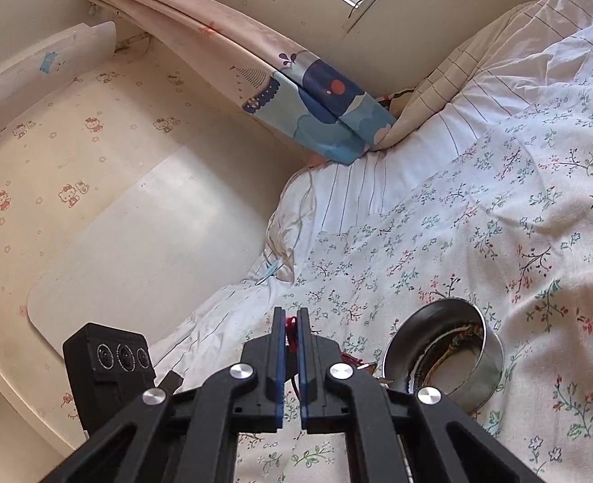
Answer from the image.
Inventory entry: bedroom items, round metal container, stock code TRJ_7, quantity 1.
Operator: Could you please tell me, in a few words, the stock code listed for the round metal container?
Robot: TRJ_7
Operator: which one is more distant the point at [188, 140] or the point at [108, 317]
Robot: The point at [188, 140].
Operator: How far off is the point at [434, 63] from whoever took this picture, in centimeters? A rough figure will do.
Robot: It's about 75 cm away.
Operator: When you look at this picture and think about how far things are from the camera, which would you say is nearer, the wall at pixel [62, 171] or the point at [103, 387]?
Robot: It's the point at [103, 387].
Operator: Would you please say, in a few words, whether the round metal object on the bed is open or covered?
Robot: Open, with no cover
Operator: If I'm looking through this camera, how far away is the point at [137, 85], in centimeters? A rough figure will do.
Robot: 109 cm, roughly.
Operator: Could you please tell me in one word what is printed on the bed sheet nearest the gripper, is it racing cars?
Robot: Flowers
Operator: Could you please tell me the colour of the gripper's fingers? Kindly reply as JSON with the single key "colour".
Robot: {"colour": "black"}
